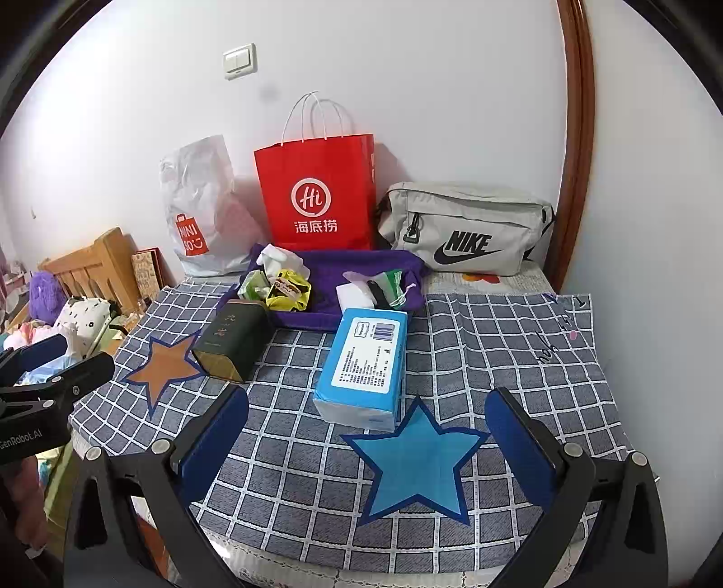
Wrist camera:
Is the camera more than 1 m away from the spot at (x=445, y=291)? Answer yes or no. No.
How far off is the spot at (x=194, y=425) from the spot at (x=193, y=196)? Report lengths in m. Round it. 0.56 m.
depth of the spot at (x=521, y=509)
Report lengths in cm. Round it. 21 cm.
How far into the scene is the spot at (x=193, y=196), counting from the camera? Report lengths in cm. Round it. 46 cm.
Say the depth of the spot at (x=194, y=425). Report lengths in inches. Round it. 3 in.
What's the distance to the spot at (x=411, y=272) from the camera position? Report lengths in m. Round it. 0.51 m.
